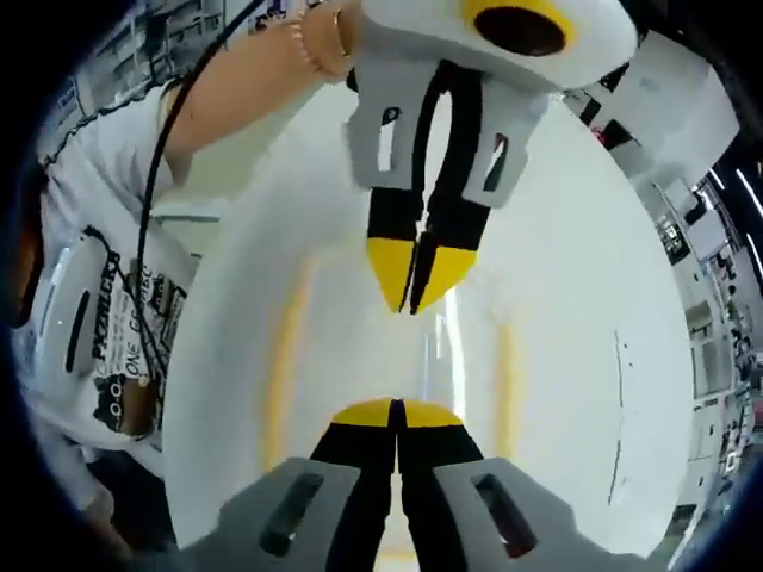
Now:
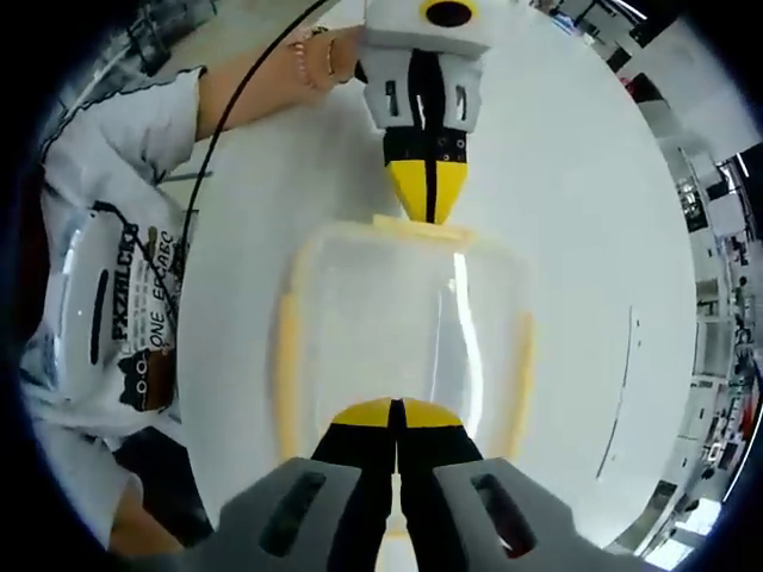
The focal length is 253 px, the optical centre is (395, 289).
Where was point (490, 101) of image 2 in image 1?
hidden
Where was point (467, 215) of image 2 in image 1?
hidden
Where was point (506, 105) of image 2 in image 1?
hidden
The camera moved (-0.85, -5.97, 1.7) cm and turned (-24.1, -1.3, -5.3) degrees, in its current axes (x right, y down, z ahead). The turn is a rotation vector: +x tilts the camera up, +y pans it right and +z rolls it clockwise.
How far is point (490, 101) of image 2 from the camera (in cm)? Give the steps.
In image 1: hidden, so can't triangulate
Depth by eye ≈ 25.5 cm
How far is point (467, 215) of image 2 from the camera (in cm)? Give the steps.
In image 1: hidden, so can't triangulate
Depth by eye ≈ 22.4 cm
